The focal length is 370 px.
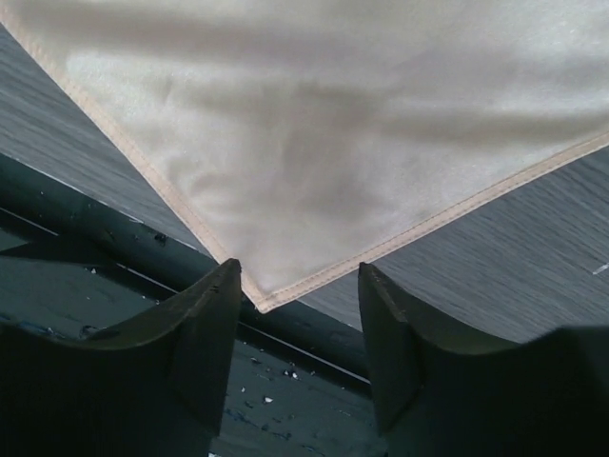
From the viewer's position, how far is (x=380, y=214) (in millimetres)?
173

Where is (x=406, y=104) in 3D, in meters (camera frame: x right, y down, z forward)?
(0.041, -0.050, 0.150)

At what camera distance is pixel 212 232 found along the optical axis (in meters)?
0.183

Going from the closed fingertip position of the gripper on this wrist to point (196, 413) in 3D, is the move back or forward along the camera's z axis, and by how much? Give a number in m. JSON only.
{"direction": "back", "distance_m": 0.062}

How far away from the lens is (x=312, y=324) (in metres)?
0.213

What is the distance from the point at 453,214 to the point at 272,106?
0.094 metres

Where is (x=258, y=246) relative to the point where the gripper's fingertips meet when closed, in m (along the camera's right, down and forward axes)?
(-0.021, -0.009, 0.036)

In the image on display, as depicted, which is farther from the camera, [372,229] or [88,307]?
[88,307]

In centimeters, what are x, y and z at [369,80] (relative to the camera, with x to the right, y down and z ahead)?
(2.5, -5.8, 14.7)

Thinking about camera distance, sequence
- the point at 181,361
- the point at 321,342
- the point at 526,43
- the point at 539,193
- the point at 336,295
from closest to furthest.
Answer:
1. the point at 181,361
2. the point at 526,43
3. the point at 539,193
4. the point at 336,295
5. the point at 321,342

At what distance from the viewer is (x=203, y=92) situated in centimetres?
15.3

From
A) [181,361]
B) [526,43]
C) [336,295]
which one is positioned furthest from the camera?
[336,295]

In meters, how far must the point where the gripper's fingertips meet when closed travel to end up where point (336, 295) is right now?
0.053

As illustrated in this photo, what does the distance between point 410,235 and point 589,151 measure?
3.16 inches

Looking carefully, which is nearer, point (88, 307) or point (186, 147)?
point (186, 147)

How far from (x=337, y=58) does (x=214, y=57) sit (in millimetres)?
49

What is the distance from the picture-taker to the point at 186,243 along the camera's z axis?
18.8 cm

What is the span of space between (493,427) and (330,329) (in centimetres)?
16.6

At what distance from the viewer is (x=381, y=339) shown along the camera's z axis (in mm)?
104

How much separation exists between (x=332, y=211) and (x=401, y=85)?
61 millimetres

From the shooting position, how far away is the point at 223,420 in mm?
246

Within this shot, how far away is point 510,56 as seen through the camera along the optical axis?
0.140m

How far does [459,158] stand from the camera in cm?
15.8

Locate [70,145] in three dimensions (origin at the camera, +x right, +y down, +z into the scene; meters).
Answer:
(-0.107, -0.038, 0.168)

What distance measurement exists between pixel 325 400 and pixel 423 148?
16.6 cm

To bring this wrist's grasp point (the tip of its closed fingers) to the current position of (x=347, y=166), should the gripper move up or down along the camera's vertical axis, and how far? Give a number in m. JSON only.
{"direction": "up", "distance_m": 0.045}

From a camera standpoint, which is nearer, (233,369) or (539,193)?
(539,193)
